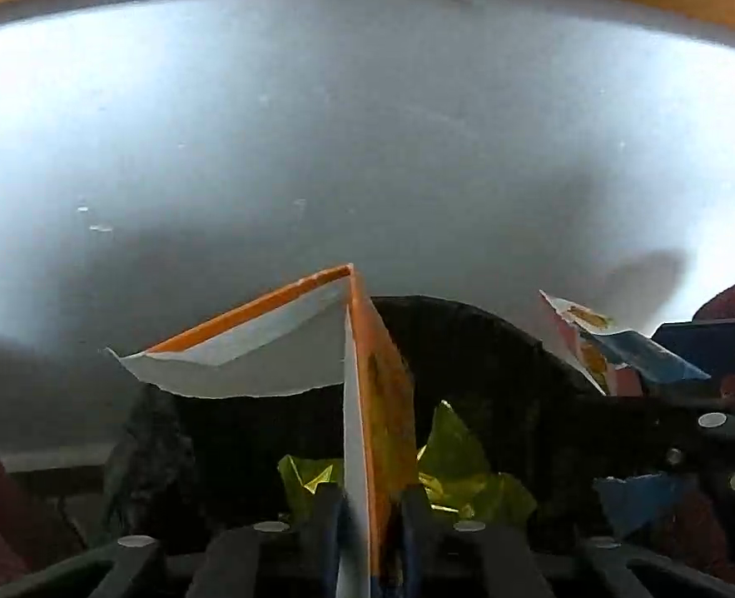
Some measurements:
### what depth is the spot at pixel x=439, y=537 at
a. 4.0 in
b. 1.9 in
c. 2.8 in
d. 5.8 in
a. 4.0 in

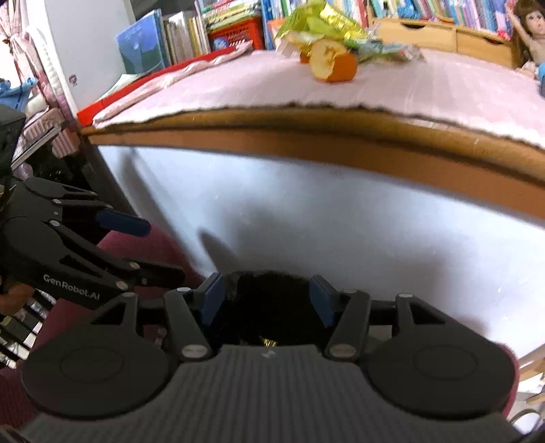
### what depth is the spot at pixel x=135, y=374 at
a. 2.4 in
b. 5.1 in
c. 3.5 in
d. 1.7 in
d. 1.7 in

